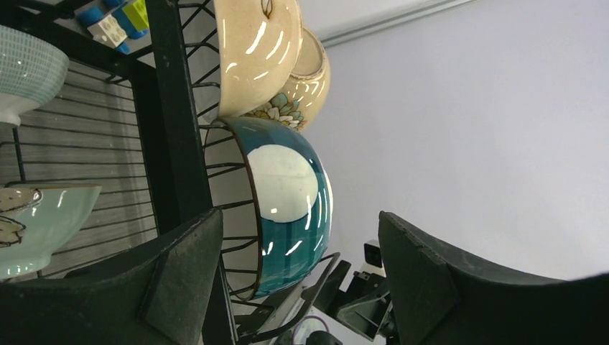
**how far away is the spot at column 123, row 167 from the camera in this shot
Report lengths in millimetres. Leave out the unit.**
411

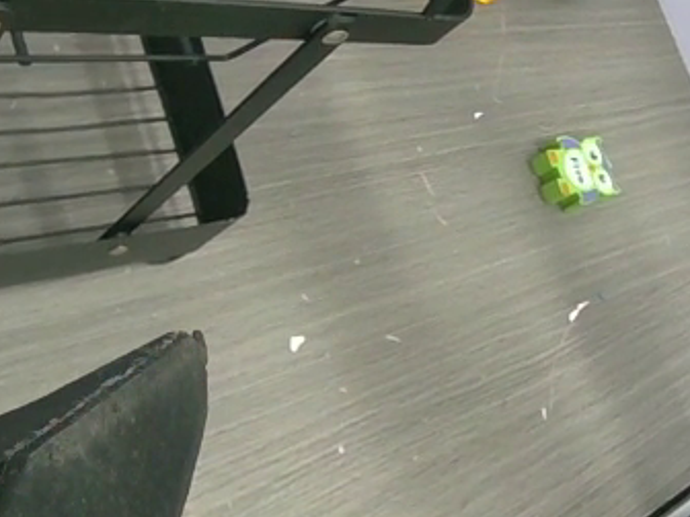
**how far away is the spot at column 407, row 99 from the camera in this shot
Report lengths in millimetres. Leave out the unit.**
602

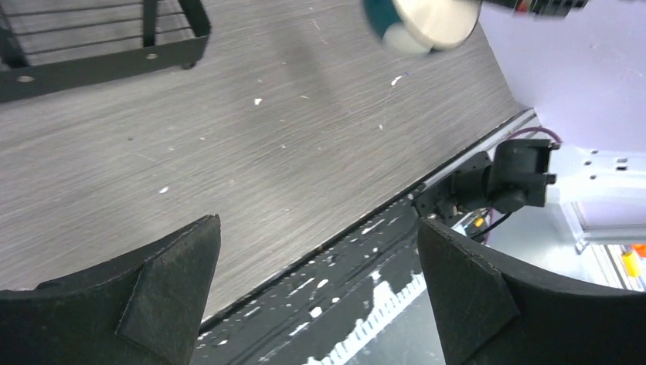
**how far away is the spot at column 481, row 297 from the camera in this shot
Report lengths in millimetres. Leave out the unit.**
90

